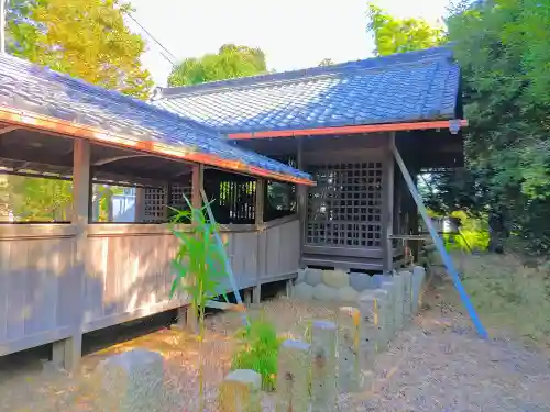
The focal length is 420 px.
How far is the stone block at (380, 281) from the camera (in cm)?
747.9
